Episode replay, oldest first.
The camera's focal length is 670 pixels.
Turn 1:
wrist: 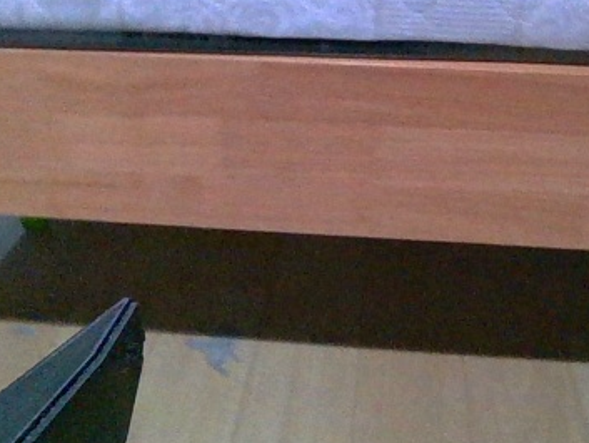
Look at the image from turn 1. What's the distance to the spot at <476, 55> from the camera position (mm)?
481 millimeters
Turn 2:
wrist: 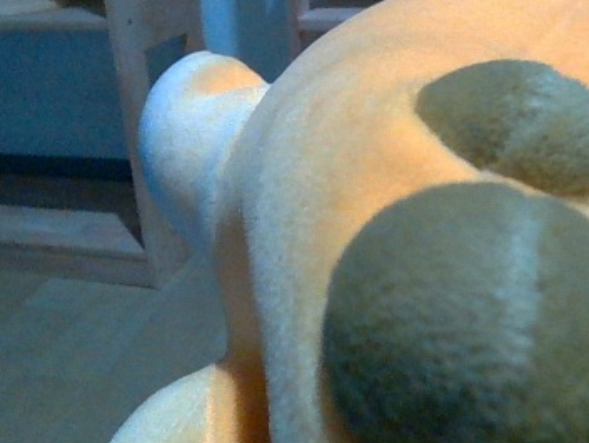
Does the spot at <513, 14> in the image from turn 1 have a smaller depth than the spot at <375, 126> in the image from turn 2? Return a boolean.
false
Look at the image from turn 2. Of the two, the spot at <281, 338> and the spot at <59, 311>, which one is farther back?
the spot at <59, 311>
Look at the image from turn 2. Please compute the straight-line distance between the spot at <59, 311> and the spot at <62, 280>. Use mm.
117 millimeters
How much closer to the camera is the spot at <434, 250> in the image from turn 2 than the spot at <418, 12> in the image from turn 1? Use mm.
408 millimeters
